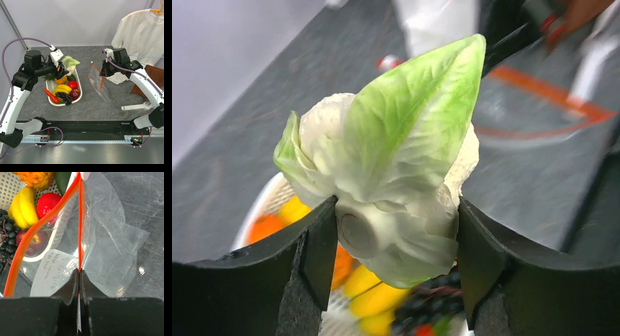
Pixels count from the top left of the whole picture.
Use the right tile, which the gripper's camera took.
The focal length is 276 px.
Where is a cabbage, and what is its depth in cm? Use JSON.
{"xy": [396, 160], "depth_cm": 11.2}
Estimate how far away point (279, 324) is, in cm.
7.4
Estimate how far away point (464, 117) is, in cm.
11.5
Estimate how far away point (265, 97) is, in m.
0.60
